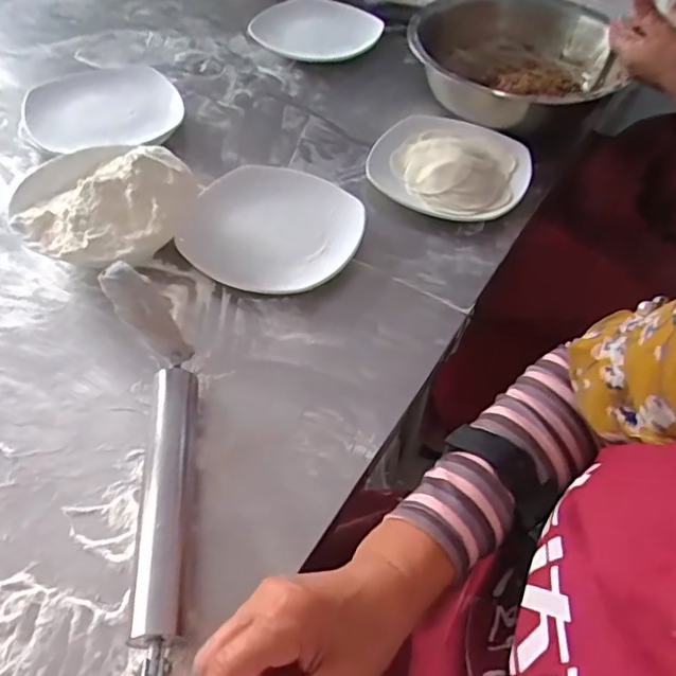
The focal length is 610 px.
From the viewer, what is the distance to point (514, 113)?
0.741m

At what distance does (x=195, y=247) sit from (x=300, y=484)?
0.254 m

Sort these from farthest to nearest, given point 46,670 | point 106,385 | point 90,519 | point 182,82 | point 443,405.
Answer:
point 443,405 > point 182,82 > point 106,385 > point 90,519 > point 46,670

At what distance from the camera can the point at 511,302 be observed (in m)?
0.751

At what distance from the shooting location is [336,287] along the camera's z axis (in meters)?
0.611

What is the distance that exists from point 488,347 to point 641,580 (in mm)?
595

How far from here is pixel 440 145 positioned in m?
0.743

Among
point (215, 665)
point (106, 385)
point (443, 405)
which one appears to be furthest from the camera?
point (443, 405)

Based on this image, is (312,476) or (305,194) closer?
(312,476)

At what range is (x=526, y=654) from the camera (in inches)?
12.55

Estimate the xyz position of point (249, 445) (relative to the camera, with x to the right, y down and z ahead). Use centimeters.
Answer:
(-7.2, 8.7, 49.1)

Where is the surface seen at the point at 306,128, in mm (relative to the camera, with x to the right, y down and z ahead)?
(-41, -273, 790)

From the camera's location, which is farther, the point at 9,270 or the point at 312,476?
the point at 9,270

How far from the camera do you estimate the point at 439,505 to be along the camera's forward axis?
375 mm

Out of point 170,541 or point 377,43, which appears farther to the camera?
point 377,43

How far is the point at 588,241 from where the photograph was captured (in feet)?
2.581

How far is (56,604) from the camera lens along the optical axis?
413 millimetres

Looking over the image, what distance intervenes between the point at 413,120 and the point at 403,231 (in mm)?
203

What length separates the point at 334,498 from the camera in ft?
1.564

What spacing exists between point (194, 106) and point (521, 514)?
67.5cm

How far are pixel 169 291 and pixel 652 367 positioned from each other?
1.397ft

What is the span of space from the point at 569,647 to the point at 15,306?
532 mm

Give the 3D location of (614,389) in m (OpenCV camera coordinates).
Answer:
(0.173, 0.032, 0.379)
